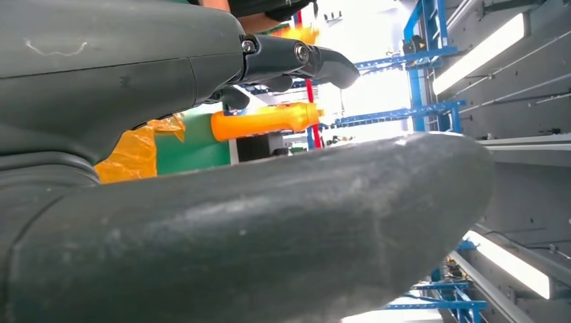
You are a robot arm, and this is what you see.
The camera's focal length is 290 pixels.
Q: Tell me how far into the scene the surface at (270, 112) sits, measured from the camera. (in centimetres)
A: 64.0 centimetres
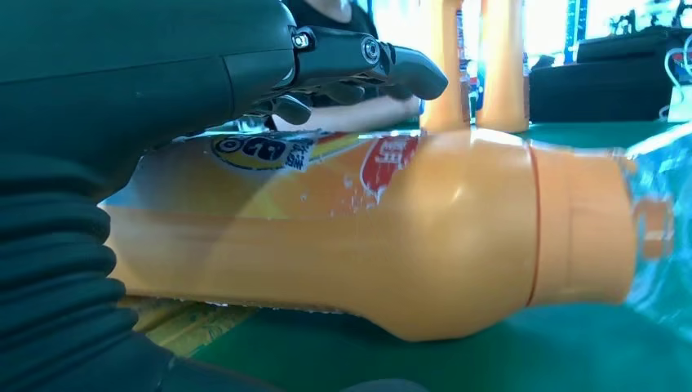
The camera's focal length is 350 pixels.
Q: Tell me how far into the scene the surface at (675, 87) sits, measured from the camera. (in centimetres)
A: 49.8 centimetres
